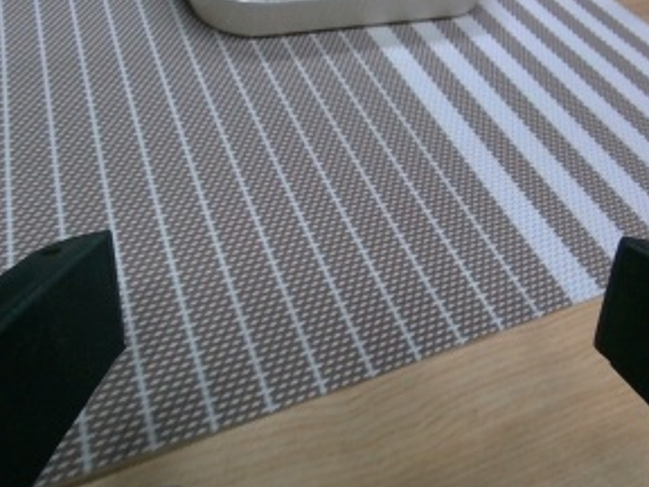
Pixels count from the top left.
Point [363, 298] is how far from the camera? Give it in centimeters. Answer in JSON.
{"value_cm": 13.1}
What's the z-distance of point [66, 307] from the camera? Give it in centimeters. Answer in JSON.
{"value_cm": 7.2}
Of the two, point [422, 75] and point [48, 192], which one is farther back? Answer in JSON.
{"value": "point [422, 75]"}
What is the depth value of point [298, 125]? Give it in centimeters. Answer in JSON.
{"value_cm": 16.9}
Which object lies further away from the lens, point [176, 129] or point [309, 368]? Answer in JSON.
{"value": "point [176, 129]"}
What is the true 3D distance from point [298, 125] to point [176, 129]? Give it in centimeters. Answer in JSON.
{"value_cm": 4.1}
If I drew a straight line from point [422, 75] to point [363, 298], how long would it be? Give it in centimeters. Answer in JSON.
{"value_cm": 10.8}
